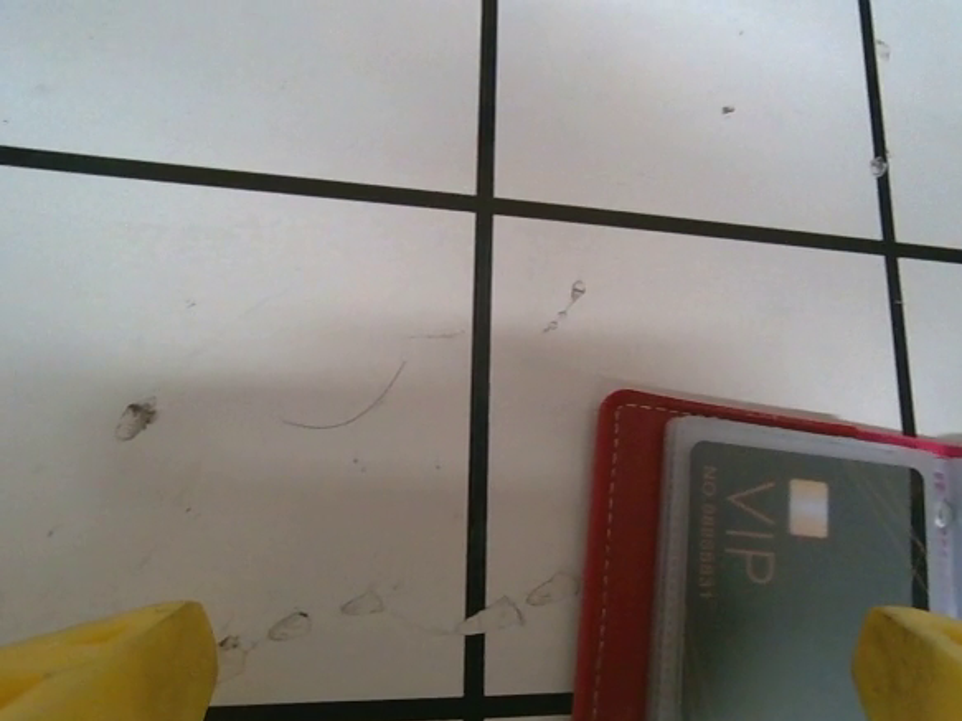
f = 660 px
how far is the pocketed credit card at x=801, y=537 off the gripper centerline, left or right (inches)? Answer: 2.1 inches right
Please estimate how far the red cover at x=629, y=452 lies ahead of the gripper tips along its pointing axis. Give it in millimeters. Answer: Approximately 41 millimeters
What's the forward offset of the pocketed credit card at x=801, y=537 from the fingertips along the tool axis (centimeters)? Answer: Approximately 3.4 centimeters
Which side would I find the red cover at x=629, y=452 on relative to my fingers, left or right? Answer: Right
